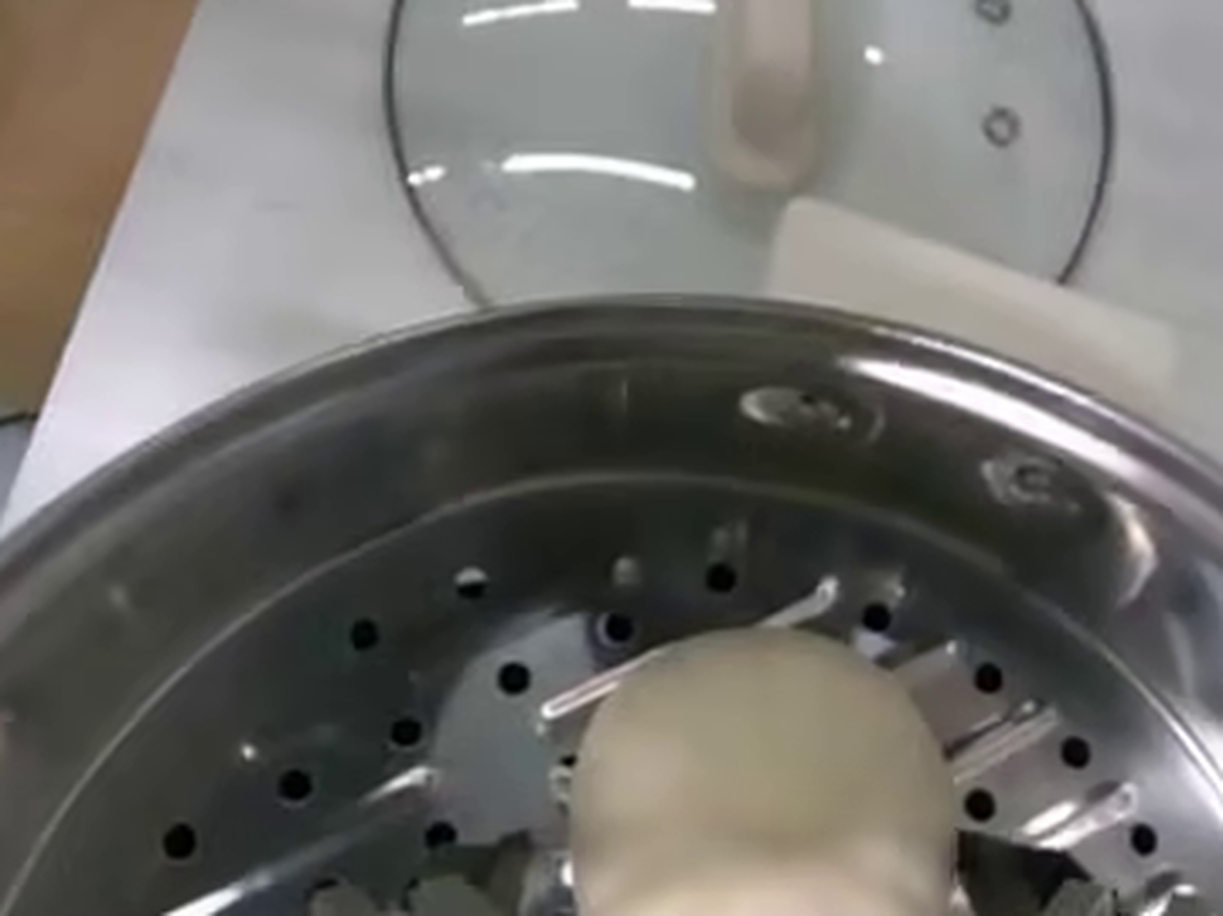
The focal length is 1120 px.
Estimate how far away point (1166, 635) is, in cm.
22.2
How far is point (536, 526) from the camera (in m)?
0.246
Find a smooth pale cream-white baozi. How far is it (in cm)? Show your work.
Pixel: (761, 795)
Opposite edges: (570, 795), (955, 795)
Apparent span = 955 - 570 = 385 px
Real span ~ 8.3 cm
Depth = focal length * real span / apparent span = 1120 * 8.3 / 385 = 24.1 cm
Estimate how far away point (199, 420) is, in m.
0.170
